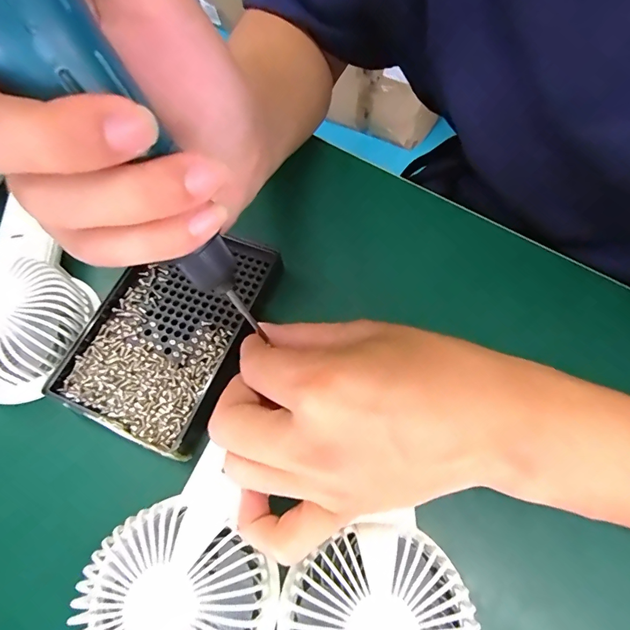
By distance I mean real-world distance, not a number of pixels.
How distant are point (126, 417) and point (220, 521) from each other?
81 millimetres

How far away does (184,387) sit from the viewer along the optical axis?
0.23 m

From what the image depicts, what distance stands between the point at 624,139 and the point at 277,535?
0.26m

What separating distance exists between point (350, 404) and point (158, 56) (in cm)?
12.8

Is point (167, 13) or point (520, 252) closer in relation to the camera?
point (167, 13)

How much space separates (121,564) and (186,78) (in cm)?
19.6

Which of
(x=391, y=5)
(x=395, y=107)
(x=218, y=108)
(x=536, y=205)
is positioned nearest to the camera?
(x=218, y=108)

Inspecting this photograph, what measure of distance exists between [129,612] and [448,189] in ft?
1.24

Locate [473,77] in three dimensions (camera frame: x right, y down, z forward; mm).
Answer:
(95, -142, 239)

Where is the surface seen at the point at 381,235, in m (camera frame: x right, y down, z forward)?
(0.052, -0.062, 0.314)

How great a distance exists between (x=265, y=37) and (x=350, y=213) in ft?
0.43

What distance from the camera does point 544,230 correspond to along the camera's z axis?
297mm

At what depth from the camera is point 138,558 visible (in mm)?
176

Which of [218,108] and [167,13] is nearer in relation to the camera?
[167,13]

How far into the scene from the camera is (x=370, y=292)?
1.019ft

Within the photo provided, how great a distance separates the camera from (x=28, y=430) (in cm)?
24.6

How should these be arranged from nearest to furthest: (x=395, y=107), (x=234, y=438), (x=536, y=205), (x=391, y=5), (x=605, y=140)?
1. (x=234, y=438)
2. (x=605, y=140)
3. (x=391, y=5)
4. (x=536, y=205)
5. (x=395, y=107)

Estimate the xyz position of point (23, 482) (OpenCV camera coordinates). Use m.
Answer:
(-0.176, 0.101, 0.241)

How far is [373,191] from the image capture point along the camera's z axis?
1.037 feet

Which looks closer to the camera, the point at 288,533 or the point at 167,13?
the point at 167,13

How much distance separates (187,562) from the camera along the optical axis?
0.570 feet

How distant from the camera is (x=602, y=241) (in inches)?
10.66

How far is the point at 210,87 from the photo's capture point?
0.14m
